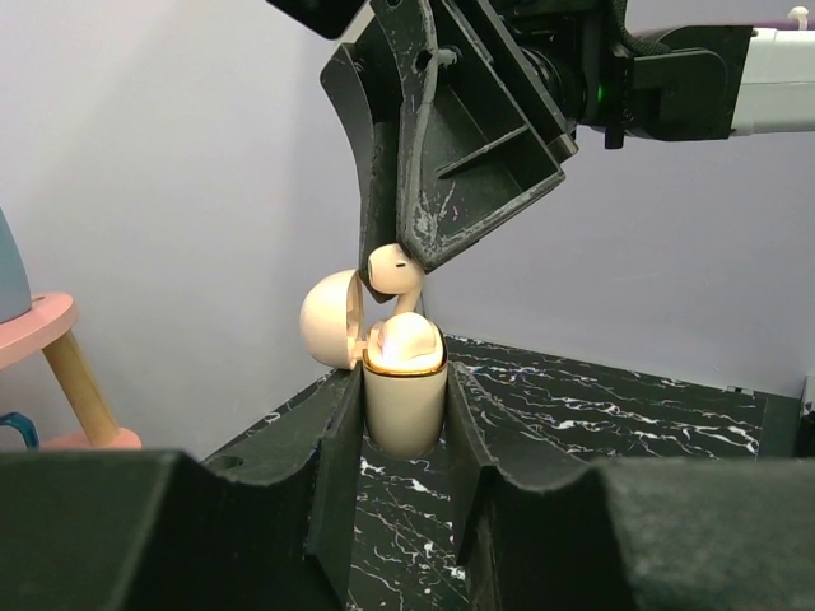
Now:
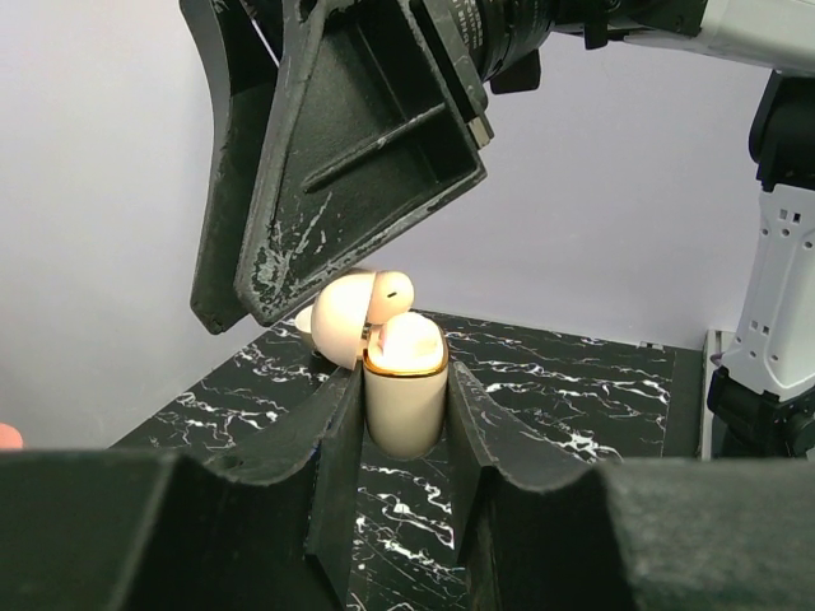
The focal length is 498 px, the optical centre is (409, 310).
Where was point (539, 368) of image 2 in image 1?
[614, 407]
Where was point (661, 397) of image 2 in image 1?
[749, 446]
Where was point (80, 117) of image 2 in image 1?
[201, 167]
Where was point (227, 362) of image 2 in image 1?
[310, 386]
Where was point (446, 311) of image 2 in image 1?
[522, 346]
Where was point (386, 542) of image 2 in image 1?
[452, 569]
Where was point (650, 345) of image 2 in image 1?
[738, 390]
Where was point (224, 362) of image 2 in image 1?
[308, 386]
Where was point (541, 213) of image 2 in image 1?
[620, 251]
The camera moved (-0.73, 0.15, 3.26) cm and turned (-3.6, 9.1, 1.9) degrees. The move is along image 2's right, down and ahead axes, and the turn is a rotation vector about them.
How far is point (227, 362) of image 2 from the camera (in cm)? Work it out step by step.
In image 1: (310, 386)
Lens distortion: small
With the camera's turn undone = (310, 386) rotated by (3.6, -9.1, -1.9) degrees = (228, 362)
Shift in x = 228 - 227 = 1 px, too small to triangulate
Depth ≈ 88.5 cm
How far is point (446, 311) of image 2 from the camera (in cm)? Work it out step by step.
In image 1: (522, 346)
Lens distortion: small
With the camera's turn undone = (522, 346) rotated by (3.6, -9.1, -1.9) degrees = (441, 312)
Shift in x = 441 - 446 = -5 px, too small to triangulate
Depth ≈ 96.6 cm
